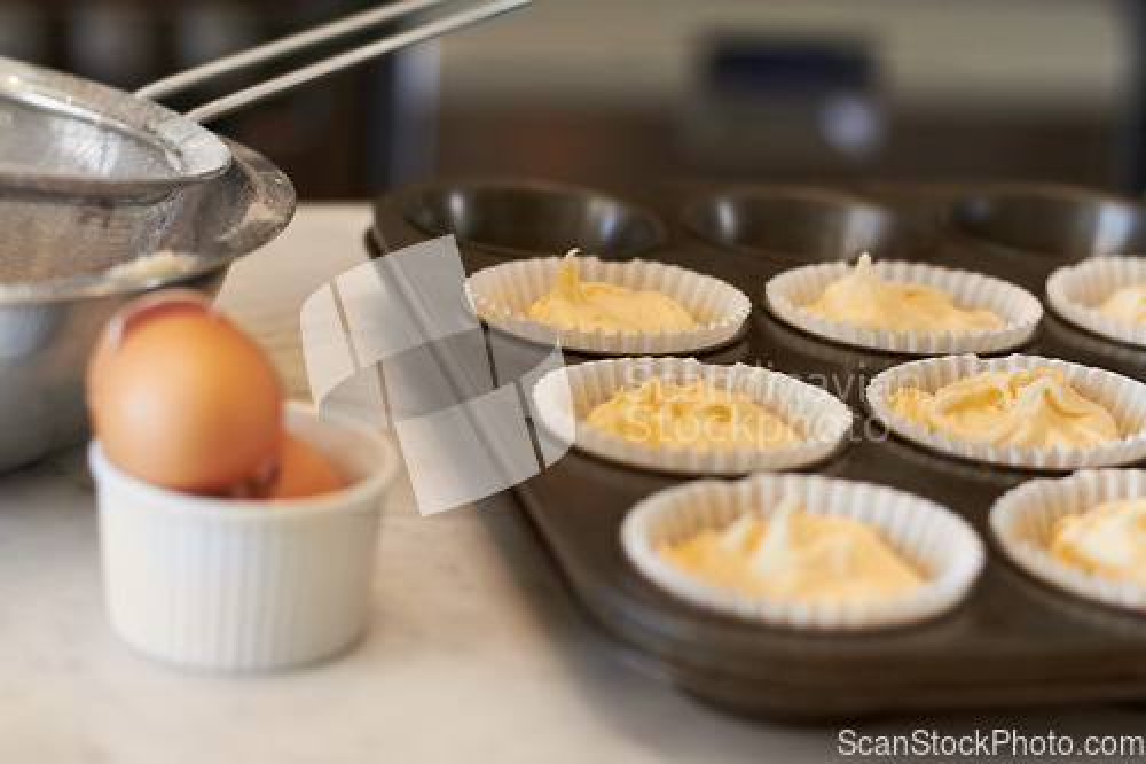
Question: What width must the gripper clear to close on the brown egg at [184, 395], in inches? Tell me briefly.
Answer: Around 1.6 in across.

Question: Roughly how long would you say the white paper cupcake liner at [814, 494] is, in inches? Tell me briefly.
Answer: 3.0 in or so.

Question: how big is the batter in paper liner at [796, 558] lengthwise
Report lengths in inches. Tell me briefly.
Answer: Looks like 2.2 in.

Question: What is the depth value of the batter in paper liner at [796, 558], in inches? Answer in a sentence.
Answer: It's 19.2 in away.

